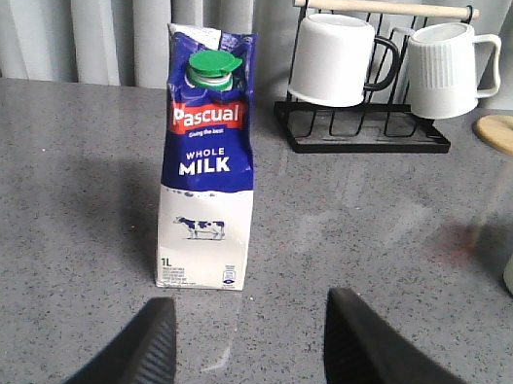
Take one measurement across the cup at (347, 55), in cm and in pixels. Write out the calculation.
Real span ≈ 10.2 cm
Opposite edges: (338, 106), (354, 18)
Span in the image = √((354 - 338)² + (106 - 18)²) = 89 px
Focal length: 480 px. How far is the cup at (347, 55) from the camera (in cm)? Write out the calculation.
Depth = focal length × real span / span in the image = 480 × 10.2 / 89 = 55.0 cm
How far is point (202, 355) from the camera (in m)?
0.355
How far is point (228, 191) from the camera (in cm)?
34.4
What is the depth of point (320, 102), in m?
0.566
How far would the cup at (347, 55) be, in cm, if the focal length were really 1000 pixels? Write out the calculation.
Depth = focal length × real span / span in the image = 1000 × 10.2 / 89 = 114.6 cm
